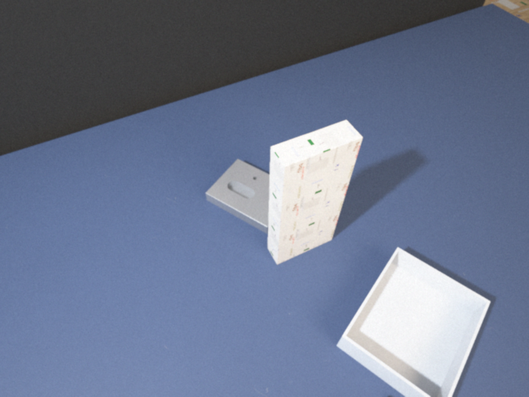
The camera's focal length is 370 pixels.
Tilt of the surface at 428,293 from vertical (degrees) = 90
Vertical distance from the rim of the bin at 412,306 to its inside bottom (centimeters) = 3
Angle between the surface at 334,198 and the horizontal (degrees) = 90
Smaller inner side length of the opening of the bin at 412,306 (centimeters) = 10
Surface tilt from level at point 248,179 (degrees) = 0
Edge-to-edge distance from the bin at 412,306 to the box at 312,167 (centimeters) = 7
